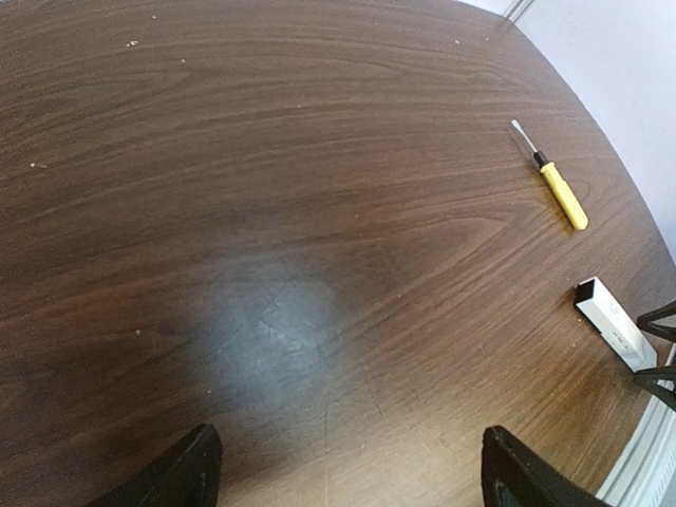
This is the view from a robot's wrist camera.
Operator: depth of the point at (x=446, y=175) relative to the point at (x=420, y=354), how much more
Answer in a sentence.
Robot: How much farther the point at (x=446, y=175) is than the point at (x=420, y=354) from the camera: 73mm.
Operator: How much farther than the point at (x=259, y=351) is the point at (x=387, y=316) from the camera? Answer in a sentence.
Robot: How much farther the point at (x=387, y=316) is than the point at (x=259, y=351) from the camera: 35mm.
Operator: How far does the point at (x=254, y=385) lie from the point of view of this shot? Answer in a sentence.
Robot: In camera coordinates, the point at (x=254, y=385) has a depth of 173mm.
